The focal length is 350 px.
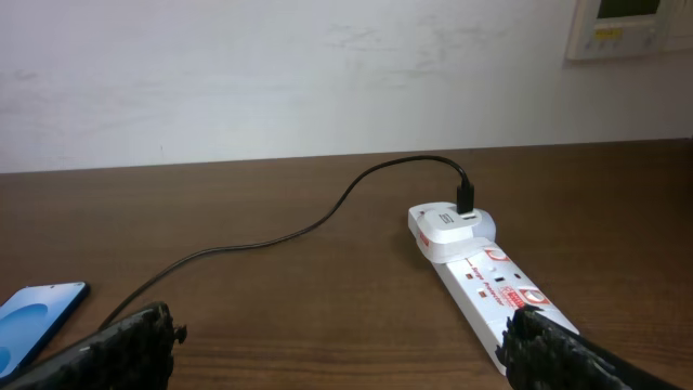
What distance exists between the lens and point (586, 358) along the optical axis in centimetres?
6.5

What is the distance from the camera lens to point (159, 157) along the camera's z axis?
63.9 centimetres

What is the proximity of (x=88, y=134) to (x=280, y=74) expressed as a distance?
369 millimetres

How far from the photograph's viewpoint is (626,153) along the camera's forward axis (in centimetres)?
56.1

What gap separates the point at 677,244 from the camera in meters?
0.367

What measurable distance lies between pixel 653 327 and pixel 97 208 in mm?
669

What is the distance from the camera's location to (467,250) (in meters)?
0.325

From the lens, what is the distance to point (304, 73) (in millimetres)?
561

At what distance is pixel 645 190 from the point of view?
464 mm

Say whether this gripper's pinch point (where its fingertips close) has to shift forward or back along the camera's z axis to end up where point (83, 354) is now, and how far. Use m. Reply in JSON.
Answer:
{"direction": "back", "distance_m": 0.030}

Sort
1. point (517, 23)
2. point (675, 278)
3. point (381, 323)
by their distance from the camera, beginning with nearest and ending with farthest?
point (381, 323) < point (675, 278) < point (517, 23)

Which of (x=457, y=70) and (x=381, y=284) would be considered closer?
(x=381, y=284)

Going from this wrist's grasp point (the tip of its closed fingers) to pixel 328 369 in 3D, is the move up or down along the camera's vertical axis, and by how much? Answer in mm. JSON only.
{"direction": "down", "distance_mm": 101}

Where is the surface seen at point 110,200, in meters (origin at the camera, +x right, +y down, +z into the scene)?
(-0.360, 0.010, 0.540)

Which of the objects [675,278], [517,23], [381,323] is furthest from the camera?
[517,23]

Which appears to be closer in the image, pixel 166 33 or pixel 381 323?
pixel 381 323

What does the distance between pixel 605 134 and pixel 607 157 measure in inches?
2.71

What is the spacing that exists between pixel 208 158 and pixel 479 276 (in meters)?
0.510

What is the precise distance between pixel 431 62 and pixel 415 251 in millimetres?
321

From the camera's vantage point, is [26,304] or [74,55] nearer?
[26,304]

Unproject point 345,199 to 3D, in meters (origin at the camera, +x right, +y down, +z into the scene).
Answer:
(0.004, 0.008, 0.494)

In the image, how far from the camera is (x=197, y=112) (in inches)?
23.46

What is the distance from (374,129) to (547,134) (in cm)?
29.9

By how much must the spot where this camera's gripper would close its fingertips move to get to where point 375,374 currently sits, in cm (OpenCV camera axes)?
(2.4, 10.1, 17.0)

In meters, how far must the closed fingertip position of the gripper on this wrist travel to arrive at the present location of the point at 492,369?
0.222

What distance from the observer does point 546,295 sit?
0.320 meters

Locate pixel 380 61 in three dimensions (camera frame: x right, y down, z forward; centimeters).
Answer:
(5.8, -20.8, 55.0)
